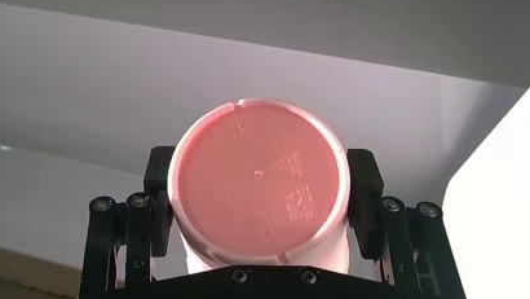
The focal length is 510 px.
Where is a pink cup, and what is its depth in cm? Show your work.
Location: (259, 174)
Opposite edges: (168, 185), (348, 185)
Span in pixels = 348 - 168 = 180 px
Actual span: about 5.3 cm
Distance from the camera = focal length * actual span / span in pixels = 510 * 5.3 / 180 = 15.0 cm
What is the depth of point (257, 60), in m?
0.741
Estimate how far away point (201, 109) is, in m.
0.886
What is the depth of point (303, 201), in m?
0.147
